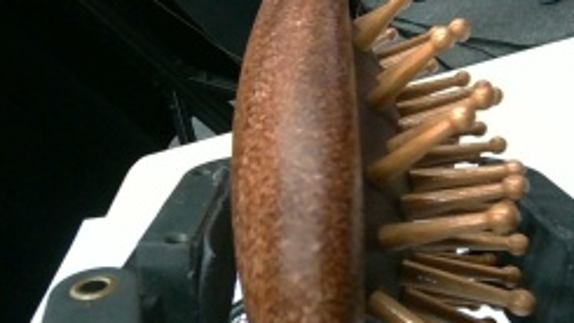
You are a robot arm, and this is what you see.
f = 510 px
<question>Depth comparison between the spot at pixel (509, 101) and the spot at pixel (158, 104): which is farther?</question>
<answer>Probably the spot at pixel (158, 104).</answer>
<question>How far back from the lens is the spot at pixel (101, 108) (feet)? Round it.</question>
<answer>About 5 feet from the camera.</answer>
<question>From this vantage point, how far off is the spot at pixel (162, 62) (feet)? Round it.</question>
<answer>Close to 5 feet.</answer>
